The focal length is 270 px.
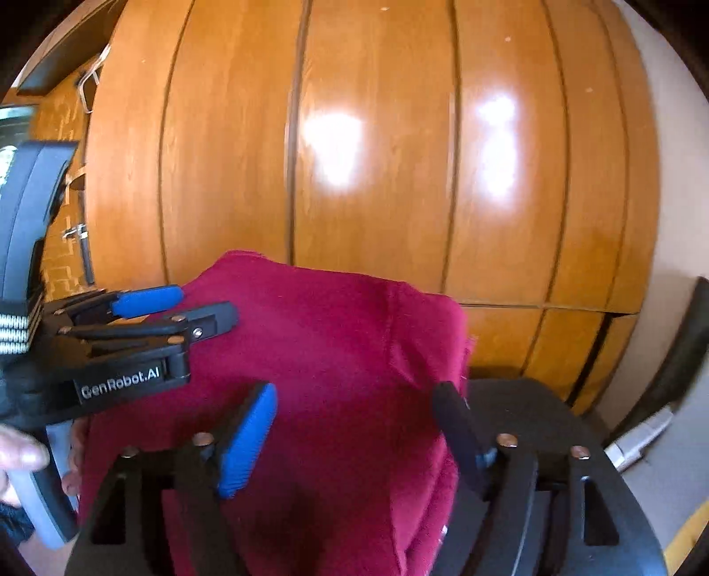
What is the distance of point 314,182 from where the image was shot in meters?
0.636

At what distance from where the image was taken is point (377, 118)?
0.560 meters

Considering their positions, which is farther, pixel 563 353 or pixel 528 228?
pixel 563 353

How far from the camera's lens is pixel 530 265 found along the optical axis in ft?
2.272

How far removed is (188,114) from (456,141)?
75.6 centimetres

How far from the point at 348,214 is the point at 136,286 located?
77.1 cm

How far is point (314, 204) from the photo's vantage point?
66.0 centimetres

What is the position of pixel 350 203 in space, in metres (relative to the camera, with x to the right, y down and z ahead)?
(-0.011, -0.274, 0.658)

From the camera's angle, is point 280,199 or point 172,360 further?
point 280,199

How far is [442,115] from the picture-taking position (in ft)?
1.782

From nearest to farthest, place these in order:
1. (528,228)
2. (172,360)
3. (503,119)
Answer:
1. (172,360)
2. (503,119)
3. (528,228)

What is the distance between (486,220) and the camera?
654mm

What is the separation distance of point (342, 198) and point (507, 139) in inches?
19.47

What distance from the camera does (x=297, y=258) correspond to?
72.2cm

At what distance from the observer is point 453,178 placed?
2.017ft

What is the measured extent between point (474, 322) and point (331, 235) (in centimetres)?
49.3

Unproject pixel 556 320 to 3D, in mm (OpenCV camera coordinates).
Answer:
(701, 35, 758)

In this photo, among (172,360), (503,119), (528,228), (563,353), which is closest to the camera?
(172,360)

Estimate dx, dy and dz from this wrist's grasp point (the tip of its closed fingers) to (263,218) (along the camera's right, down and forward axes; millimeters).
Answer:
(-245, -283, 545)

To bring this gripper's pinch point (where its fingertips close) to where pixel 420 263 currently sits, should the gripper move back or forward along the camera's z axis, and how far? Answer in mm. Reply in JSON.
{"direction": "forward", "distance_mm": 587}

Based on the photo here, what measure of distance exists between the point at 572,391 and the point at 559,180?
89.6 cm

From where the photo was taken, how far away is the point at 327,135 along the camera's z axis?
22.95 inches

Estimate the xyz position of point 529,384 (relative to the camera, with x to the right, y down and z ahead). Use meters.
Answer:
(0.503, 0.212, 0.646)

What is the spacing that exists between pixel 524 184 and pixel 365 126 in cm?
46.5

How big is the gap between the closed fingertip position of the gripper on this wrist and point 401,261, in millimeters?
624

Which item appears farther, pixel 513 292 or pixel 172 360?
pixel 513 292

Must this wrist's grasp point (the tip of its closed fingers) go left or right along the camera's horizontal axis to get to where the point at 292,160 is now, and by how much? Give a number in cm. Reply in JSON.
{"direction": "left", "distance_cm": 15.9}
